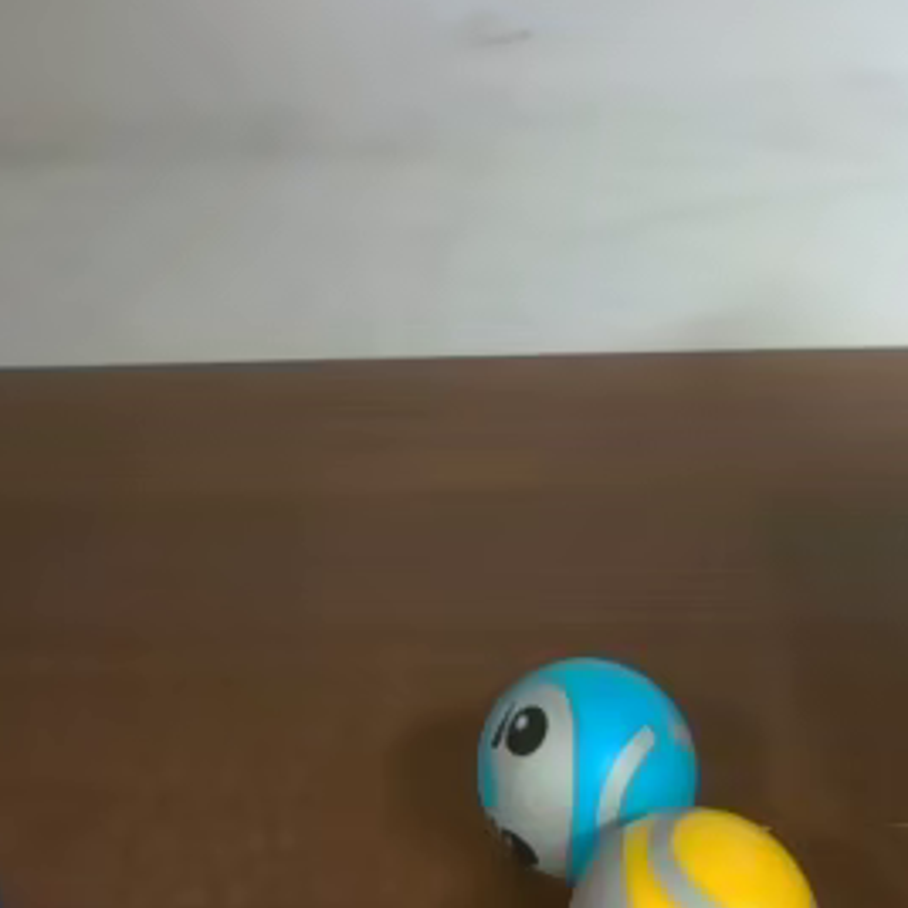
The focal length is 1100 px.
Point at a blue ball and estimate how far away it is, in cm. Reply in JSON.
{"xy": [587, 753], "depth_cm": 27.7}
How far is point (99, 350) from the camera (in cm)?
63.0
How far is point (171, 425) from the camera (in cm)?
56.5
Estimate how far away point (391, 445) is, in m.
0.54
